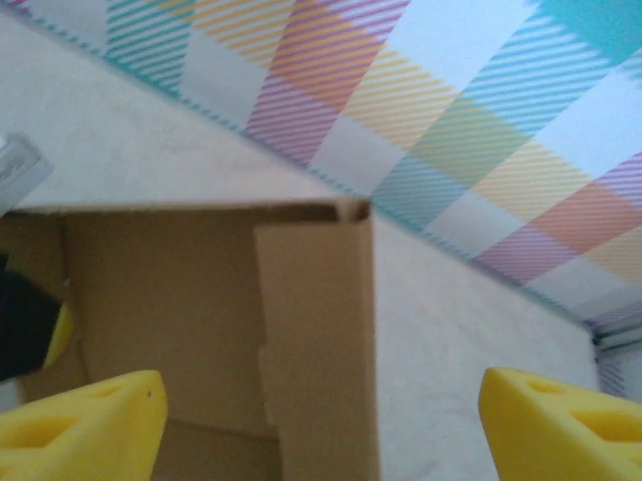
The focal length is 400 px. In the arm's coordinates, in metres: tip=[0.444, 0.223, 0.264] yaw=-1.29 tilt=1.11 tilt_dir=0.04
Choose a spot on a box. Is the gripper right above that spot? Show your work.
Box: at (244, 301)
Going straight down, the gripper lands at: (172, 467)
Offset right in the image ≈ 0.003 m
Offset up in the image ≈ 0.068 m
Image right, in the arm's axes = (cos(yaw), sin(yaw)) = (cos(-1.29), sin(-1.29)) = (0.277, -0.961)
Image up, in the arm's axes = (-sin(yaw), cos(yaw)) = (0.961, 0.277)
Move = offset right · image right + offset up · image up = 0.003 · (0.277, -0.961) + 0.068 · (0.961, 0.277) = (0.066, 0.016) m
New position = tip + move = (0.444, 0.223) + (0.066, 0.016) = (0.510, 0.239) m
Length of the move = √(0.066² + 0.016²) = 0.068 m
Lined up (within 0.02 m)? 0.068 ≥ 0.02, so no
